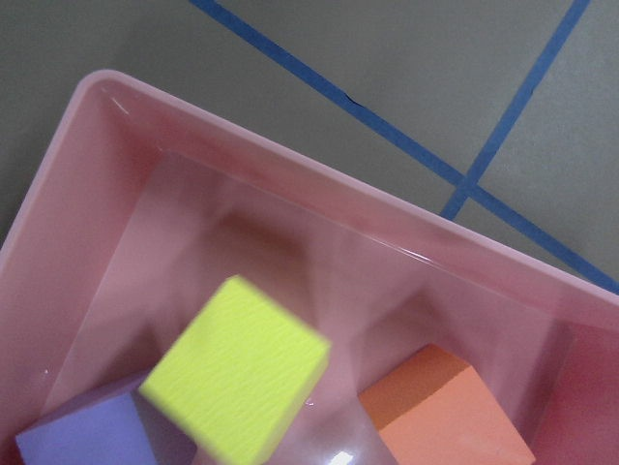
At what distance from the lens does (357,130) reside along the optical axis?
0.988ft

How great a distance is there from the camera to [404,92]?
0.304 metres

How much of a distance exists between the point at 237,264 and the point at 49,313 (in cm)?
10.8

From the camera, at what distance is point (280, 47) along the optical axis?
300 mm

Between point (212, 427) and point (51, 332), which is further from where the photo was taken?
point (51, 332)

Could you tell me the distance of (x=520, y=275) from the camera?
225mm

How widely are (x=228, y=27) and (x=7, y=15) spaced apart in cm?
14.4

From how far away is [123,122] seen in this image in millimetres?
228

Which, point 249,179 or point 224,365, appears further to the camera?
point 249,179

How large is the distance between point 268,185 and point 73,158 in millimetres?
109

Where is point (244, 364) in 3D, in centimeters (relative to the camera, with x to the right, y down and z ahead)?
(-2.9, 5.7, 19.6)

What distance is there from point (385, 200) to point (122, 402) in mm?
163

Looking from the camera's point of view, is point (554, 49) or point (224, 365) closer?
point (224, 365)

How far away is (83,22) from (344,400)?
300 millimetres

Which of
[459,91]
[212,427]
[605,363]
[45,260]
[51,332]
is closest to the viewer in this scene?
[212,427]

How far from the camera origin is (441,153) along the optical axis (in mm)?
304

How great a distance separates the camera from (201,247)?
290 millimetres

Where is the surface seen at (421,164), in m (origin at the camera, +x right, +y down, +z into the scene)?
(0.075, -0.047, 0.303)

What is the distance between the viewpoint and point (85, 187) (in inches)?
8.72

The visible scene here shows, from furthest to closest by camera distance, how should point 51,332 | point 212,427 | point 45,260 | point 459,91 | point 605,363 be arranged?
point 459,91 → point 605,363 → point 51,332 → point 45,260 → point 212,427

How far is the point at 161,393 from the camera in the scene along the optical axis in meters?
0.197

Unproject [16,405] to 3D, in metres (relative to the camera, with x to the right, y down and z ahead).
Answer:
(-0.162, 0.094, 0.247)

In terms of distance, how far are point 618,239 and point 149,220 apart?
12.46 inches
